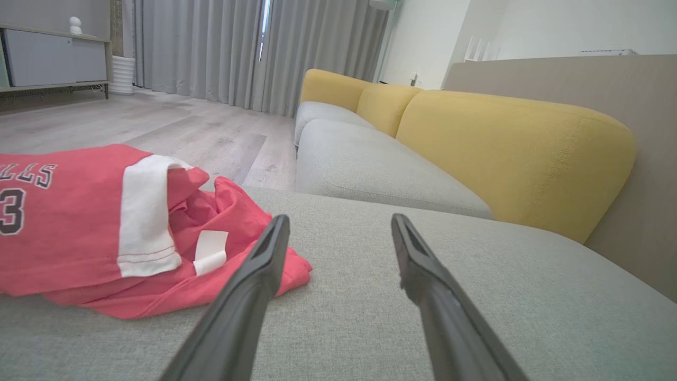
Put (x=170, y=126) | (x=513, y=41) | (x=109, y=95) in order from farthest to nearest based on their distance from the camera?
(x=109, y=95), (x=170, y=126), (x=513, y=41)

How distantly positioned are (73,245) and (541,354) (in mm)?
395

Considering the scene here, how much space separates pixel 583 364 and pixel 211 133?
2.22 meters

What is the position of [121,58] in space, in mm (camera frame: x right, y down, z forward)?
(-2023, -1348, 2321)

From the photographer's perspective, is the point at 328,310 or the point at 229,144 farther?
the point at 229,144

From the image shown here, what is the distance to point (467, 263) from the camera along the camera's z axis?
343 millimetres

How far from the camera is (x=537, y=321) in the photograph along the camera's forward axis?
274 mm

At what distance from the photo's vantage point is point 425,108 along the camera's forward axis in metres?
1.40

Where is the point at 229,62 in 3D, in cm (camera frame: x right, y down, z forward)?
(-133.7, -172.5, 315.0)

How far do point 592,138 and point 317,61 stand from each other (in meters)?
3.24

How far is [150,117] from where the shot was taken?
1.99 m

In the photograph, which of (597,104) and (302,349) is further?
(597,104)

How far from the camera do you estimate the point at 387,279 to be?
0.916 ft

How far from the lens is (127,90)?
2502 millimetres

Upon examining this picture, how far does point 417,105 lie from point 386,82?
159.3cm

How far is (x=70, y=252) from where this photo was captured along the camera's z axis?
0.539 feet

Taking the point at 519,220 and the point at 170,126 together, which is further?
the point at 170,126

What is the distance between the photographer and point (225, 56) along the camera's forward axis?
311.0 cm

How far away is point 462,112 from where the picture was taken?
1093 millimetres

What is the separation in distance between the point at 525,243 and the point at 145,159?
582 mm

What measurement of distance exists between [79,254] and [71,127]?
6.431 ft

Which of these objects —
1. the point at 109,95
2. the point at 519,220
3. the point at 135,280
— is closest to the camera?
the point at 135,280

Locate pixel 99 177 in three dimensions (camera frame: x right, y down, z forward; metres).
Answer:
(-0.175, -0.019, 0.184)
